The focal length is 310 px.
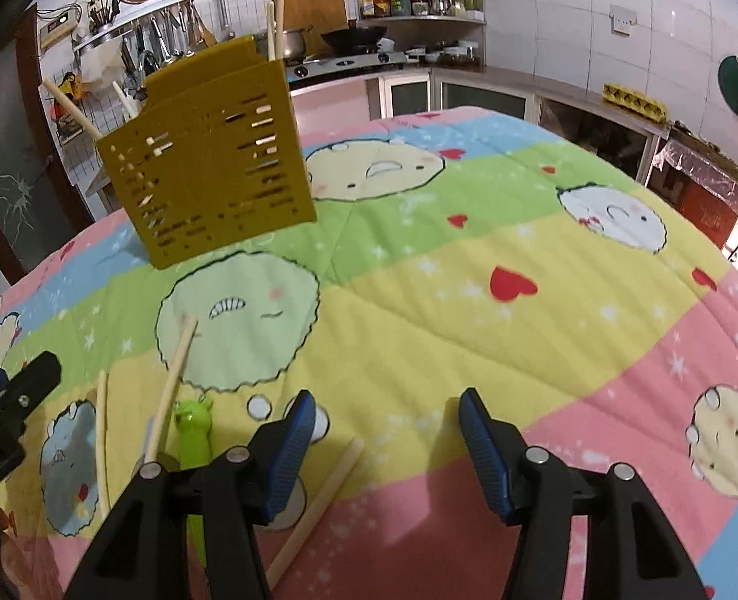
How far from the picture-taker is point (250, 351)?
156 millimetres

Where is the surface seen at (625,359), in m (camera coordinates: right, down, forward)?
(0.130, 0.029, 0.118)

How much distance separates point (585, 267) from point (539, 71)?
1.822 meters

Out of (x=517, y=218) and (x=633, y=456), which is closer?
(x=633, y=456)

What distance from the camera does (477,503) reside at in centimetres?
9.4

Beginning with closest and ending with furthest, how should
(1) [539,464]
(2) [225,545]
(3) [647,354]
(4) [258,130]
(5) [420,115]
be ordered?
(2) [225,545]
(1) [539,464]
(3) [647,354]
(4) [258,130]
(5) [420,115]

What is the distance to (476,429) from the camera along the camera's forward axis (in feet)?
0.305

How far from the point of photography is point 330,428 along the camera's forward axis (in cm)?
12.4

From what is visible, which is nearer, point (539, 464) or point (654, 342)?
point (539, 464)

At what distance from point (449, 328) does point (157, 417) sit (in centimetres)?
16.0

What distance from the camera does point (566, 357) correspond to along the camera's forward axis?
126mm

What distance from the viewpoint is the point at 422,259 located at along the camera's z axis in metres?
0.183

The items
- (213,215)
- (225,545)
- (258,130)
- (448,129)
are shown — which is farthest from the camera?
(448,129)

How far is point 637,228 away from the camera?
0.566 feet

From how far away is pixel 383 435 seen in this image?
0.119m

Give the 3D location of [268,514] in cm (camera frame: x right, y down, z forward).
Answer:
(-2.6, 5.3, 6.2)

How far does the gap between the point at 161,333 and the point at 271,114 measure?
0.527 ft

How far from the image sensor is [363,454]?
4.50 inches

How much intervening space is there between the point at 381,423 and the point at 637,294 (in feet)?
0.550

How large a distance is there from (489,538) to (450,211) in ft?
0.645

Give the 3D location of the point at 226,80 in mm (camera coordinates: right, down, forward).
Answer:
(-94, -143, 152)

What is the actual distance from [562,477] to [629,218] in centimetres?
22.9

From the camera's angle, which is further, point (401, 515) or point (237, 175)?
point (237, 175)
